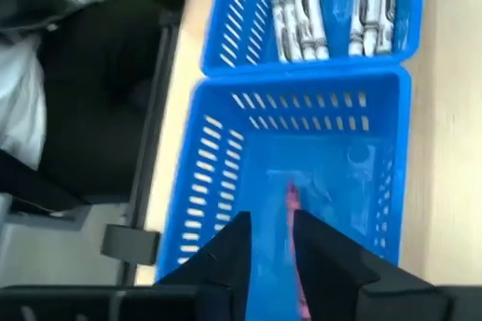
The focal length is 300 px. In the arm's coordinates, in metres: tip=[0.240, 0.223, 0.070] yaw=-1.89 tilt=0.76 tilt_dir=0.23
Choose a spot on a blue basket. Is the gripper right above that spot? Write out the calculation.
Blue basket: pixel (306, 127)
Going straight down, the gripper lands at: (324, 233)
Offset right in the image ≈ -0.005 m
Offset up in the image ≈ 0.064 m
Image right, in the arm's axes = (cos(yaw), sin(yaw)) = (cos(-1.89), sin(-1.89)) = (-0.314, -0.949)
Image up, in the arm's axes = (-sin(yaw), cos(yaw)) = (0.949, -0.314)
Move = offset right × image right + offset up × image up = -0.005 × (-0.314, -0.949) + 0.064 × (0.949, -0.314) = (0.062, -0.015) m
New position = tip + move = (0.240, 0.223) + (0.062, -0.015) = (0.302, 0.208) m
Length of the move = √(0.062² + (-0.015)²) = 0.064 m
Lined up (within 0.02 m)? 0.064 ≥ 0.02, so no
